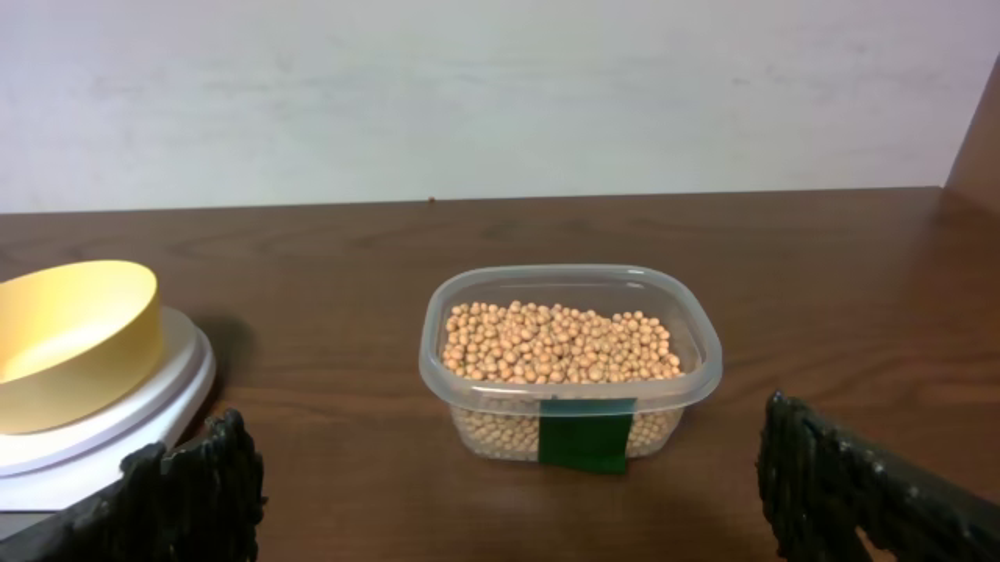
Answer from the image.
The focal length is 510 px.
Prompt: Am I closer to the scale near x=60, y=461 or to the pale-yellow bowl near x=82, y=306?
Response: The scale.

